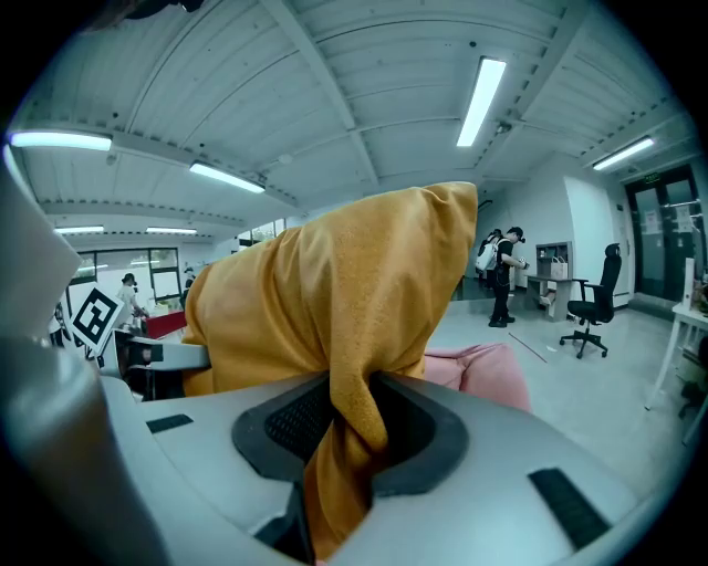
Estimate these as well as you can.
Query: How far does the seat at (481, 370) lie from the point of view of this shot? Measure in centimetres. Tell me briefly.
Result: 29 centimeters or so.
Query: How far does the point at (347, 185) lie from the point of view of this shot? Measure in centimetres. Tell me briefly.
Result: 315 centimeters or so.
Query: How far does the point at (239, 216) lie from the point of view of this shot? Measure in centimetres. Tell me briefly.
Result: 361 centimeters or so.
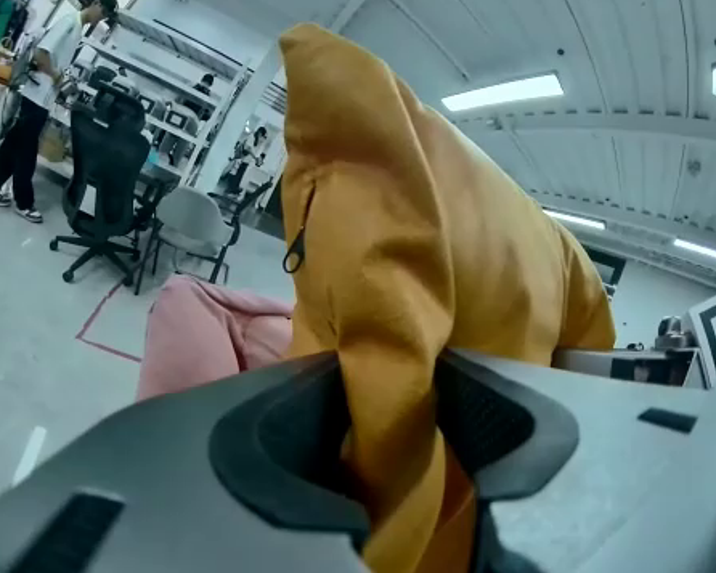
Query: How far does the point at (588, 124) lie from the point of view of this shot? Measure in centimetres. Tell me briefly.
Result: 125 centimeters or so.
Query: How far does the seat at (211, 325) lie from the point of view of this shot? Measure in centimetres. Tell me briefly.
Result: 29 centimeters or so.
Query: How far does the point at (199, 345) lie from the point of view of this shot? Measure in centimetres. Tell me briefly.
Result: 27 centimeters or so.
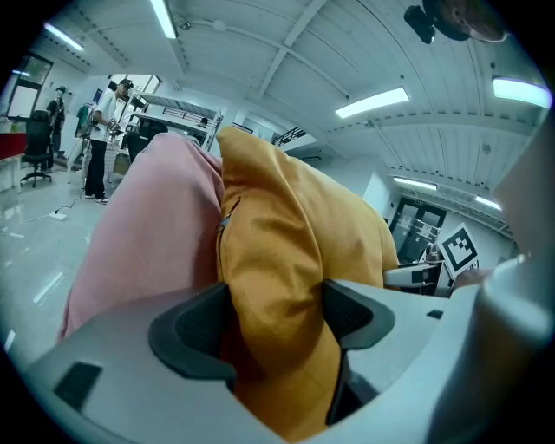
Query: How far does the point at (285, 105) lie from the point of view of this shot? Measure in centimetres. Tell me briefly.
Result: 254 centimeters or so.
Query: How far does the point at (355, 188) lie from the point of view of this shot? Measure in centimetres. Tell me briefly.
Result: 335 centimeters or so.
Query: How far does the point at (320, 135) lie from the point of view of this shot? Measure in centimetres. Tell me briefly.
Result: 312 centimeters or so.
